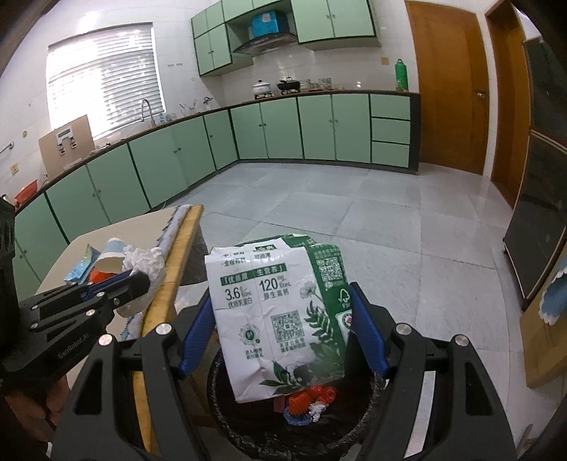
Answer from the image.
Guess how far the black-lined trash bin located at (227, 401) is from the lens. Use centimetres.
32.6cm
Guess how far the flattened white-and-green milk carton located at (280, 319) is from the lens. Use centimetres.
9.4cm
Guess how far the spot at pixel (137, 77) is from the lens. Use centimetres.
153.7cm
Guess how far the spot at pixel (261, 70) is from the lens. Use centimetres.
225.0cm
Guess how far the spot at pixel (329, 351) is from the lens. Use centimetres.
8.9cm
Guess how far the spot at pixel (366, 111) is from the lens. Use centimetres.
160.0cm
